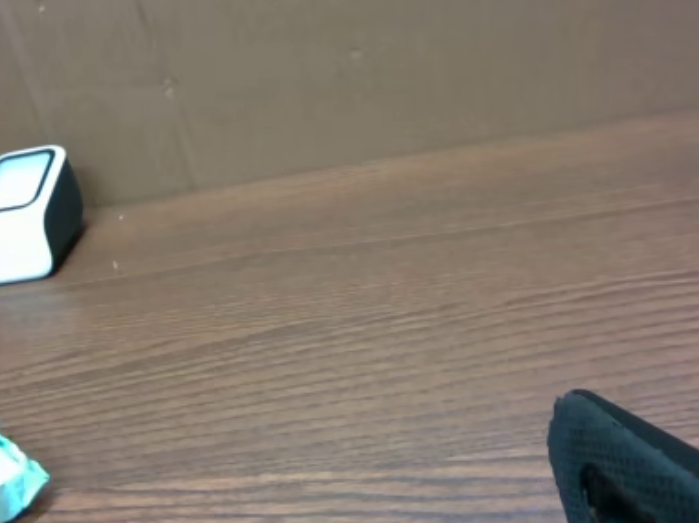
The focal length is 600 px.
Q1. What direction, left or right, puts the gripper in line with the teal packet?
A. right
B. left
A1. B

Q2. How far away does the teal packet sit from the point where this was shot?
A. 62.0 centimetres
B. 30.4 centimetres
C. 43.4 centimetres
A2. B

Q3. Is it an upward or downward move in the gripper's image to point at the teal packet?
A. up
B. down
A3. B

